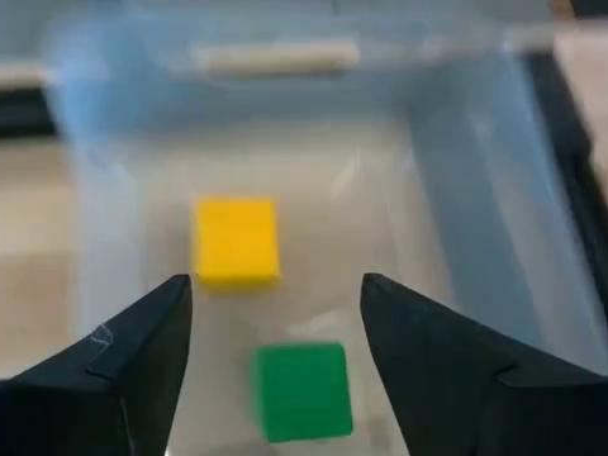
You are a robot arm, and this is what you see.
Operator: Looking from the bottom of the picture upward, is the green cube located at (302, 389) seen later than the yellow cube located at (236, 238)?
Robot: no
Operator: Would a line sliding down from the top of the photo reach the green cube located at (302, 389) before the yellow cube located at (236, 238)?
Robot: no
